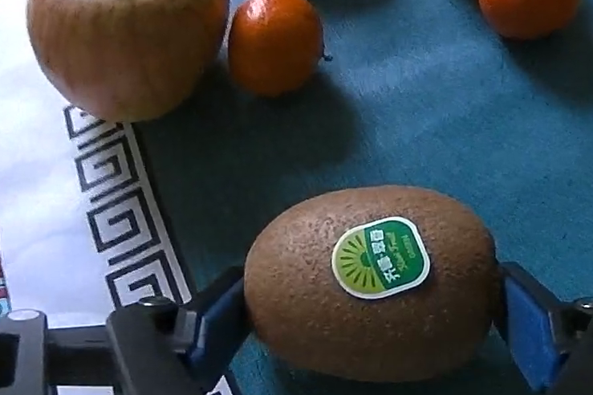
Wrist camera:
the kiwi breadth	6 cm
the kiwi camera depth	13 cm
